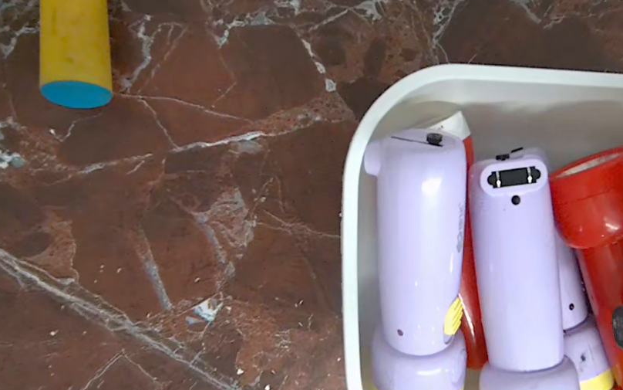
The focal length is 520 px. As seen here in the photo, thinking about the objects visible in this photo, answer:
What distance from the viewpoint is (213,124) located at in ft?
0.876

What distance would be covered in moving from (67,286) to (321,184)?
123mm

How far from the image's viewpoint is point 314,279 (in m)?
0.268

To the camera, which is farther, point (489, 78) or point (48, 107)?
point (48, 107)

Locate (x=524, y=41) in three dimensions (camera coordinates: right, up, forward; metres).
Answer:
(0.121, 0.082, 0.281)

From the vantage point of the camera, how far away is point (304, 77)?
271 mm

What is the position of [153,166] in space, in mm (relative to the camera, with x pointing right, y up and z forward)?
(-71, 12, 264)

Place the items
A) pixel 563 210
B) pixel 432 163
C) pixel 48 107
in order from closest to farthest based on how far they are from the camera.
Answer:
1. pixel 432 163
2. pixel 563 210
3. pixel 48 107

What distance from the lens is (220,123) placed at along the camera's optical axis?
0.267m

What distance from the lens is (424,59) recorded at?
27.6 cm

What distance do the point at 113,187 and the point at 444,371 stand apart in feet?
0.562

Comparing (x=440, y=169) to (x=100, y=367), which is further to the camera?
(x=100, y=367)

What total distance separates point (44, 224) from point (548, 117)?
0.244m

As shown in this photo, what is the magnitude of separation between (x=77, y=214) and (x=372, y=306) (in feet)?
0.459

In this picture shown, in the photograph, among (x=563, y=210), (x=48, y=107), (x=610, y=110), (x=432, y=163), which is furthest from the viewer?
(x=48, y=107)

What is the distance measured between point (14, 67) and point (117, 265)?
92 mm

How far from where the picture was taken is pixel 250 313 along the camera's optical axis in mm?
265

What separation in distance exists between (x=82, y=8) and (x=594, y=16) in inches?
10.31

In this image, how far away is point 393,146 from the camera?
0.198 meters

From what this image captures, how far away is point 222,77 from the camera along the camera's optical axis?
26.8cm

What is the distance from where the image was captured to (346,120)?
0.272 metres

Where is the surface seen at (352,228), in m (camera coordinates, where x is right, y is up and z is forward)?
(0.017, -0.013, 0.204)
